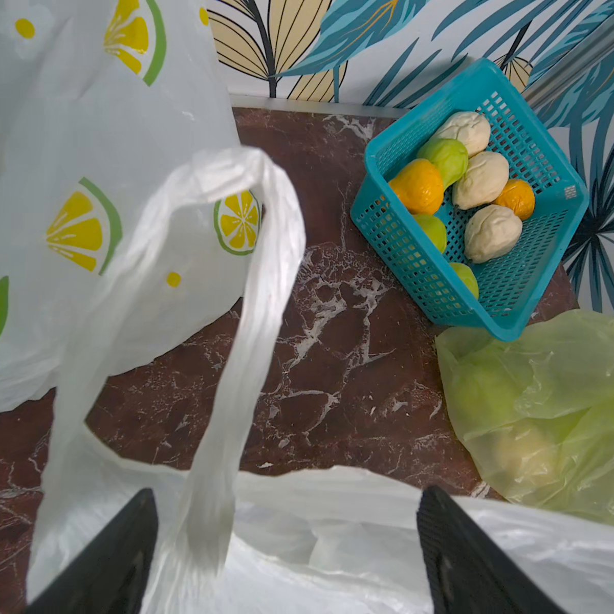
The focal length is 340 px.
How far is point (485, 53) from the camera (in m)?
0.551
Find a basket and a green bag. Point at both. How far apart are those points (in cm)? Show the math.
Basket: pixel (512, 278), depth ~ 46.6 cm
Green bag: pixel (581, 423), depth ~ 37.8 cm
Offset in the image plane ~ 15.7 cm
Depth offset = 46.6 - 37.8 = 8.8 cm
Total distance = sqrt(offset in the image plane**2 + depth offset**2) = sqrt(15.7**2 + 8.8**2) = 18.0 cm
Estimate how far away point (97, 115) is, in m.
0.245
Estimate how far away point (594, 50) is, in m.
0.585
